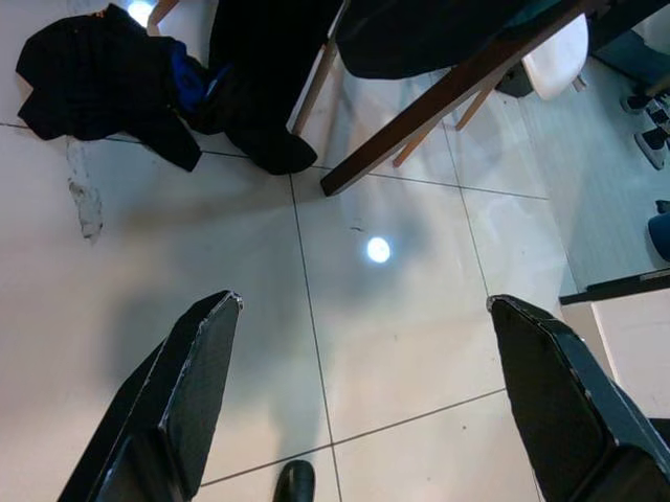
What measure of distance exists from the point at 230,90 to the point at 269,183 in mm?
195

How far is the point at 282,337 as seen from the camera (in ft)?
2.631

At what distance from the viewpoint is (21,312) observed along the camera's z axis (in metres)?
0.591

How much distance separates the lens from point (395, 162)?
1081 millimetres

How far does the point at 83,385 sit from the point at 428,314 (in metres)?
0.733

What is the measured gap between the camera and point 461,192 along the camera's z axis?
1.214 m

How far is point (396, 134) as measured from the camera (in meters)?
0.759

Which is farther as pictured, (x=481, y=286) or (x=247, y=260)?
(x=481, y=286)

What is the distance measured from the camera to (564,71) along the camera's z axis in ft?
2.925

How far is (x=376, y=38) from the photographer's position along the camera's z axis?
0.332m

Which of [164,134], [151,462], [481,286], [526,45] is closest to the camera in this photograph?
[151,462]

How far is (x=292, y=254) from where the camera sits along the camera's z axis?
85.9cm

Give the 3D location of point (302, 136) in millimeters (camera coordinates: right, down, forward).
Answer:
(-59, -237, 946)

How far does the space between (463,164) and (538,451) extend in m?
1.254

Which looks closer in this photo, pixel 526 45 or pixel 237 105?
pixel 526 45

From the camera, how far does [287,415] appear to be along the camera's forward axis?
2.505 feet

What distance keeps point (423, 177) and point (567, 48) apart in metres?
0.432

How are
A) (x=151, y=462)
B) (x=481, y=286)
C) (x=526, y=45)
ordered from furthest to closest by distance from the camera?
(x=481, y=286) > (x=526, y=45) > (x=151, y=462)

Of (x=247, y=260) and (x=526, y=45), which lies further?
(x=247, y=260)

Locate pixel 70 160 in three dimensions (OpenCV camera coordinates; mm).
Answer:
(-415, -131, 682)

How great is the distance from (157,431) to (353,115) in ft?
3.440

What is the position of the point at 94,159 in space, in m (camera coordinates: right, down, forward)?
(-0.388, -0.137, 0.704)

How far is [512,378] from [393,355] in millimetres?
872
